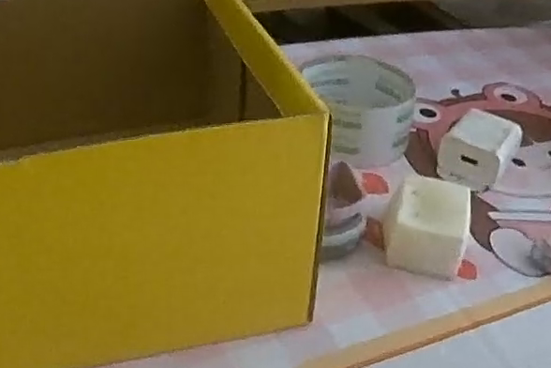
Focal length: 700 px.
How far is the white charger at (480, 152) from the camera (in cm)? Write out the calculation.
True size: about 4.5 cm
Edges: (444, 134), (506, 165)
Size in the image = sqrt((506 - 444)^2 + (165 - 134)^2) = 69 px
Distance = focal length * true size / size in the image = 700 * 4.5 / 69 = 45.7 cm
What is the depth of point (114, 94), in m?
0.46
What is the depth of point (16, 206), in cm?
25.1
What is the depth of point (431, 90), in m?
0.55
